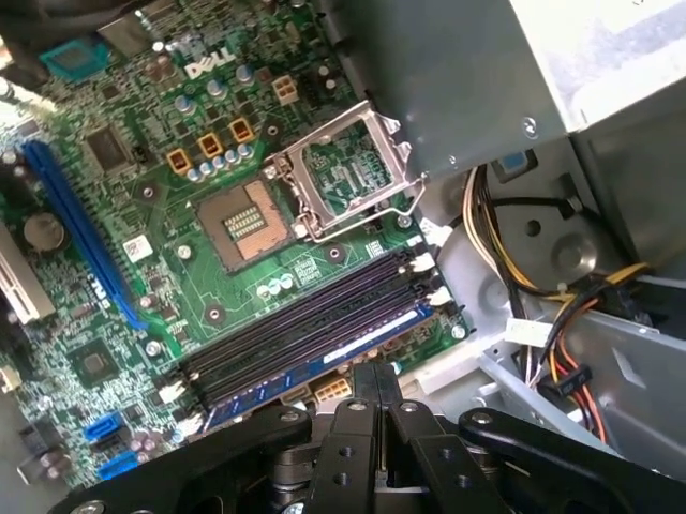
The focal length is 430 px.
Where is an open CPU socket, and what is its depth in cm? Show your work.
Position in the image: (249, 218)
Opposite edges: (225, 190), (261, 256)
Apparent span = √((261 − 225)² + (256 − 190)²) = 75 px
Physical span ≈ 4.0 cm
Depth = focal length × physical span / apparent span = 430 × 4.0 / 75 = 22.9 cm
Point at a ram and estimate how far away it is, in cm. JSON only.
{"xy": [321, 359], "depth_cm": 22.2}
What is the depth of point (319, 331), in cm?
23.4
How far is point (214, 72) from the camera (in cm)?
22.3
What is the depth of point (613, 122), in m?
0.216
